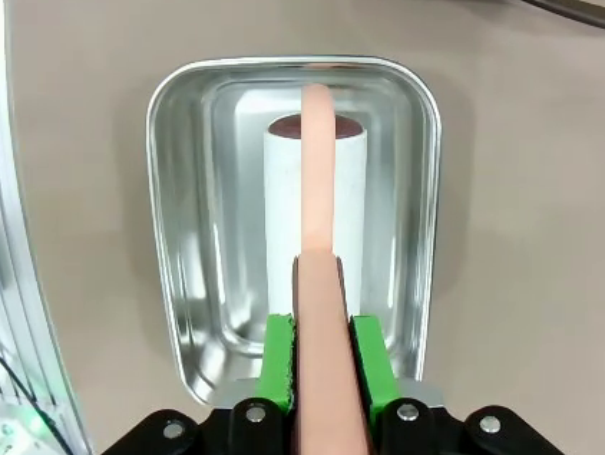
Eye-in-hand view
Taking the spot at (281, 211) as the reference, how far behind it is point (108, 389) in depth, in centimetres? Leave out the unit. 14.4
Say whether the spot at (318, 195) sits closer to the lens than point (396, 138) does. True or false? True.
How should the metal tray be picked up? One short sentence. Grip it by its rim and keep it level.
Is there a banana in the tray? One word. No
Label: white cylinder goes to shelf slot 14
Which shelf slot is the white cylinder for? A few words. Shelf slot 14
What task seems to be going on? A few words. Moving a pinkish strip over a tray
